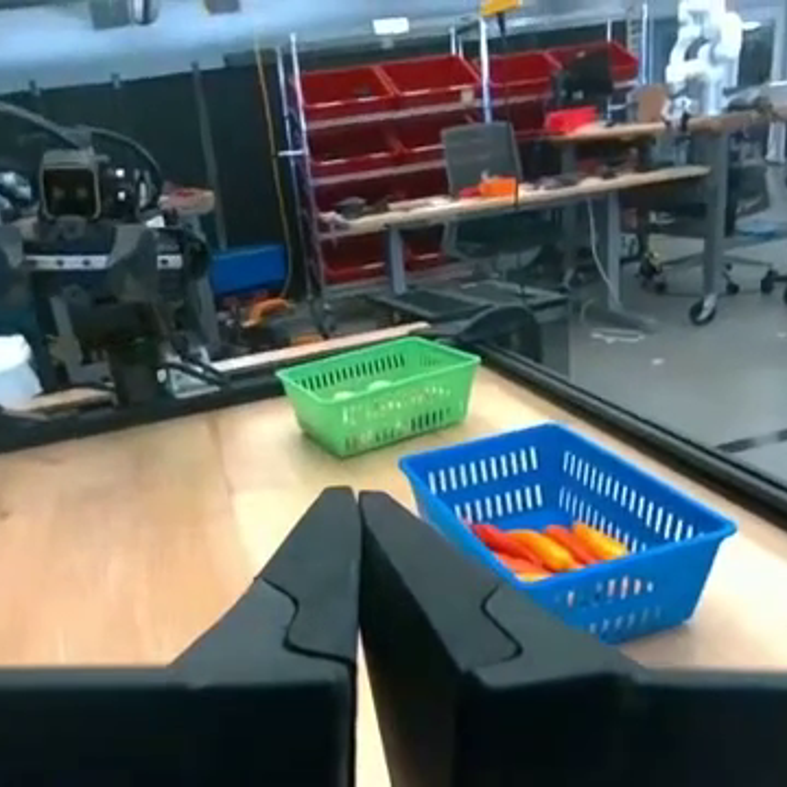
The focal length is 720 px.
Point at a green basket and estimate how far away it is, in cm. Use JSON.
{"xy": [379, 394], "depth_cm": 57.6}
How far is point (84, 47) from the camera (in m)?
3.91
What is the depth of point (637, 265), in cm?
413.5
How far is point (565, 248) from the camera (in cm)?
368.1
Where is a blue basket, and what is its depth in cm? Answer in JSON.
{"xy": [534, 479], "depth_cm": 45.7}
